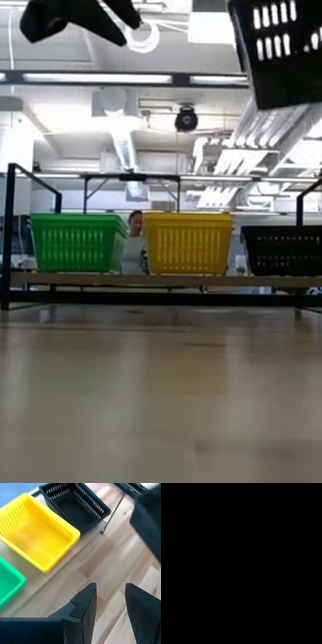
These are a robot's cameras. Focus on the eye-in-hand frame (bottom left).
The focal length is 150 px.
Is the yellow basket at 32,532 left or right of the gripper, and by how much, in millimetres? Just the number. Use signs: + is right. -177
how much up/down does the arm need to go, in the gripper's own frame, to face the yellow basket at 32,532 straight on
Answer in millimetres. Just the number. Positive means up. 8
Advance the TCP 100 mm along its approach direction: would it remain short of the yellow basket at 32,532? (Y/N) Y.
